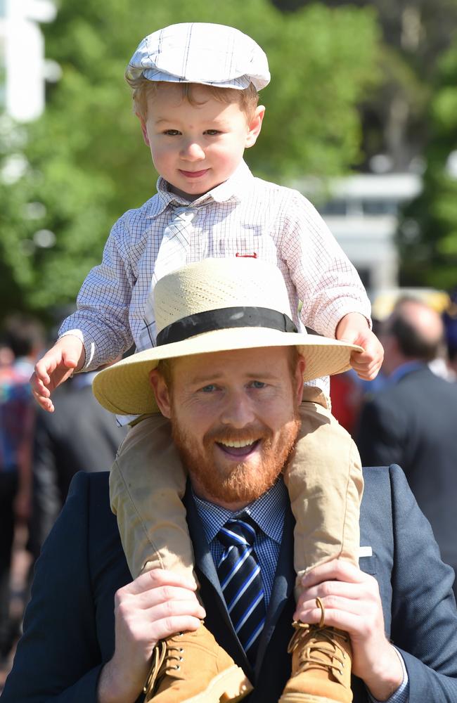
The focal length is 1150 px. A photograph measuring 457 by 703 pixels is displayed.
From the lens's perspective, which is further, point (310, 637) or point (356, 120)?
point (356, 120)

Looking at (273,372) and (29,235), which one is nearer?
(273,372)

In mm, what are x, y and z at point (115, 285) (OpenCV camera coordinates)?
(-319, -186, 3242)

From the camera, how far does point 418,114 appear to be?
201 ft

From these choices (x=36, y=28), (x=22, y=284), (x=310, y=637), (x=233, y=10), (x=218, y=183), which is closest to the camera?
(x=310, y=637)

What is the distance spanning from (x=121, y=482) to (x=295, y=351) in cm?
55

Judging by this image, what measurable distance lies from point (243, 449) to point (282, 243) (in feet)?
2.09

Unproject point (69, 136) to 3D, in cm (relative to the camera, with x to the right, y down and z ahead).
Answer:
(-377, -509, 2720)

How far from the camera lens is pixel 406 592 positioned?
113 inches

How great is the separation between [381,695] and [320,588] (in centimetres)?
31

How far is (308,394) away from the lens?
3078 millimetres

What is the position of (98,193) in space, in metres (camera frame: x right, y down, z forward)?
(-2.91, -3.54, 25.72)

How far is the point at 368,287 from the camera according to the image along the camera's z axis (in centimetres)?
5622

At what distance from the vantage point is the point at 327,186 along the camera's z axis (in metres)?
32.8

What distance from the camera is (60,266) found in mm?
25438

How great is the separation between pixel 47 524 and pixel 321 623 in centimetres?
485

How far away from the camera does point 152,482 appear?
2.85 m

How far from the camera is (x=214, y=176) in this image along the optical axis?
3.14 m

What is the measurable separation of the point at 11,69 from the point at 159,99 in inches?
1183

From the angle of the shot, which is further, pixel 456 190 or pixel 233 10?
pixel 456 190

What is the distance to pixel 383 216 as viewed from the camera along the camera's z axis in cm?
5606

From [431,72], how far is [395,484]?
2452 inches

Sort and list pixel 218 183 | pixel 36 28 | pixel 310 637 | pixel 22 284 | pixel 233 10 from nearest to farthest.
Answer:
pixel 310 637
pixel 218 183
pixel 22 284
pixel 233 10
pixel 36 28
